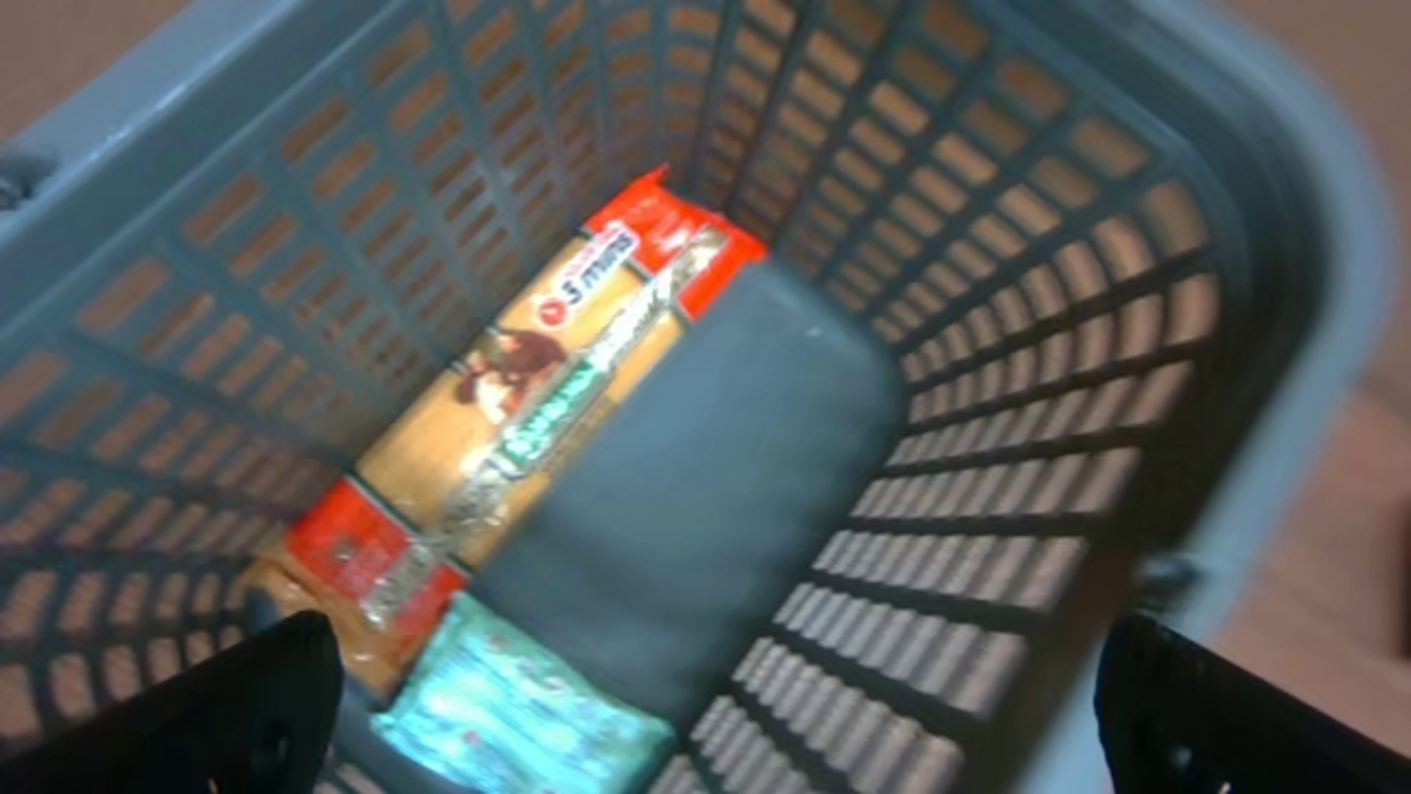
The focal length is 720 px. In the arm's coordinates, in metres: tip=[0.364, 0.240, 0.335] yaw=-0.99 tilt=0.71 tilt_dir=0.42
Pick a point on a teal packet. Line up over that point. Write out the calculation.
Teal packet: at (501, 720)
Spot straight below the gripper: (628, 594)
Error right in the picture ≈ -0.062 m
Error up in the picture ≈ -0.060 m
Picture right, in the arm's axes = (cos(yaw), sin(yaw)) = (cos(-0.99), sin(-0.99)) = (0.549, -0.836)
Picture up, in the arm's axes = (-sin(yaw), cos(yaw)) = (0.836, 0.549)
Move = error right · picture right + error up · picture up = -0.062 · (0.549, -0.836) + (-0.060) · (0.836, 0.549) = (-0.084, 0.019) m
Target = tip + move = (0.364, 0.240) + (-0.084, 0.019) = (0.280, 0.259) m
Length of the move = √((-0.084)² + 0.019²) = 0.086 m
Lined up before moving (within 0.02 m)? 0.086 ≥ 0.02, so no
